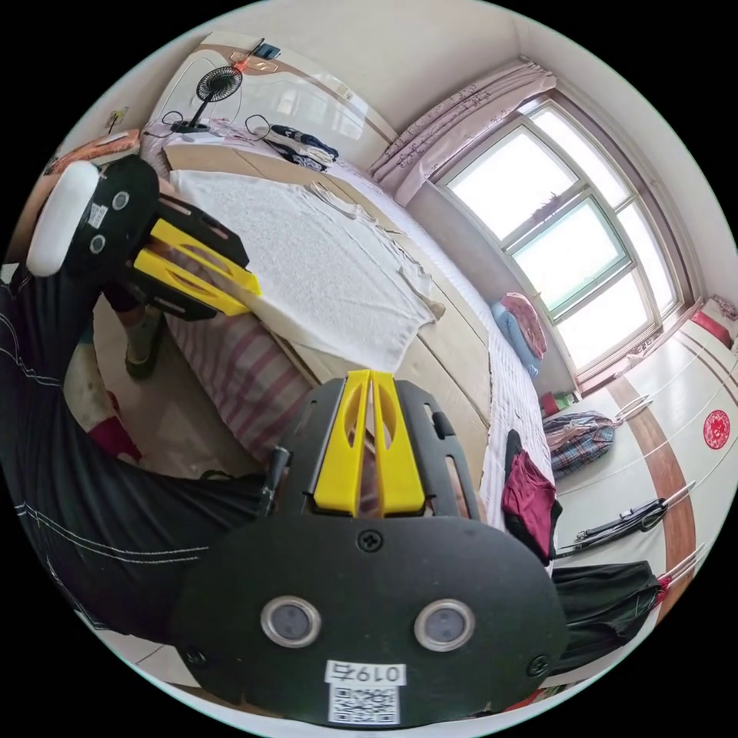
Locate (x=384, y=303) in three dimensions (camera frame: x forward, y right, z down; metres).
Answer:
(0.525, 0.037, -0.177)

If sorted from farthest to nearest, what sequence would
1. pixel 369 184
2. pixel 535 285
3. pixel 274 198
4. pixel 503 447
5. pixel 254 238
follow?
pixel 535 285
pixel 369 184
pixel 503 447
pixel 274 198
pixel 254 238

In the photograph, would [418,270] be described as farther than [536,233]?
No

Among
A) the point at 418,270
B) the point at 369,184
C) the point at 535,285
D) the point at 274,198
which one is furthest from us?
the point at 535,285

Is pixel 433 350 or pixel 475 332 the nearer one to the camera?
pixel 433 350

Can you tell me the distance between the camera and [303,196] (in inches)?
22.16

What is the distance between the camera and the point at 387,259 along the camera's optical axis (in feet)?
2.390

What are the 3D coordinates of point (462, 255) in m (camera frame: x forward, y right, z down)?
(2.324, 1.159, -1.477)

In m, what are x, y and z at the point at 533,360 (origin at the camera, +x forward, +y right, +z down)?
(1.981, 1.806, -0.139)

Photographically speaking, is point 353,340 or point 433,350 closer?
point 353,340

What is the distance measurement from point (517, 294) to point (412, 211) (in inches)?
64.68

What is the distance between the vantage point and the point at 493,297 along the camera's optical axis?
7.848ft

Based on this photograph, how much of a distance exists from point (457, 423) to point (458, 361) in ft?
0.820

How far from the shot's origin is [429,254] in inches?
59.61

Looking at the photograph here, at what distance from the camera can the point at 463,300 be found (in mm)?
1219

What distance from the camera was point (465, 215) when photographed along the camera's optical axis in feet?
6.798

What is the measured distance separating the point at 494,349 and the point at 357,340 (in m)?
1.302

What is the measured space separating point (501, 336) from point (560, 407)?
1.688 m

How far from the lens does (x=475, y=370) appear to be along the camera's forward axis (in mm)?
746

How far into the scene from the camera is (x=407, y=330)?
527 millimetres

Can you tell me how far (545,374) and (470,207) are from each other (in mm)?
2543

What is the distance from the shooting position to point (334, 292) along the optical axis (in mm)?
422

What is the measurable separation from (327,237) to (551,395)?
3.413 meters
